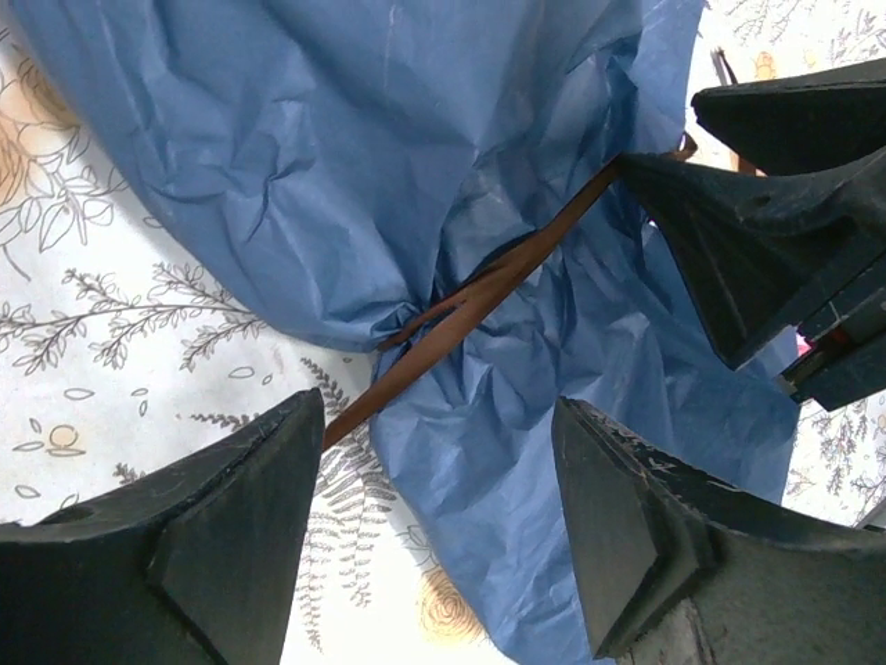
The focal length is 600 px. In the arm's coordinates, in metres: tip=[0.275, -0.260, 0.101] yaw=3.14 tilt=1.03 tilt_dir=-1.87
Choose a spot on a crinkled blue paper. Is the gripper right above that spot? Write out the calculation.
Crinkled blue paper: pixel (348, 139)
Spot straight below the gripper: (373, 407)
Error right in the picture ≈ -0.019 m
Error up in the picture ≈ 0.075 m
Picture right, in the arm's axes = (cos(yaw), sin(yaw)) = (cos(3.14), sin(3.14)) = (-1.000, 0.002)
Picture up, in the arm's axes = (-sin(yaw), cos(yaw)) = (-0.002, -1.000)
Move = error right × picture right + error up × picture up = -0.019 × (-1.000, 0.002) + 0.075 × (-0.002, -1.000) = (0.019, -0.075) m
New position = tip + move = (0.275, -0.260) + (0.019, -0.075) = (0.294, -0.335) m
Length of the move = √(0.019² + (-0.075)²) = 0.077 m
Lined up (within 0.02 m)? 0.077 ≥ 0.02, so no
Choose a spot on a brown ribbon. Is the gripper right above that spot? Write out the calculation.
Brown ribbon: pixel (486, 290)
Spot straight below the gripper: (373, 407)
Error right in the picture ≈ 0.028 m
Error up in the picture ≈ 0.036 m
Picture right, in the arm's axes = (cos(yaw), sin(yaw)) = (cos(3.14), sin(3.14)) = (-1.000, 0.002)
Picture up, in the arm's axes = (-sin(yaw), cos(yaw)) = (-0.002, -1.000)
Move = error right × picture right + error up × picture up = 0.028 × (-1.000, 0.002) + 0.036 × (-0.002, -1.000) = (-0.028, -0.036) m
New position = tip + move = (0.275, -0.260) + (-0.028, -0.036) = (0.247, -0.296) m
Length of the move = √((-0.028)² + (-0.036)²) = 0.046 m
Lined up (within 0.02 m)? 0.046 ≥ 0.02, so no
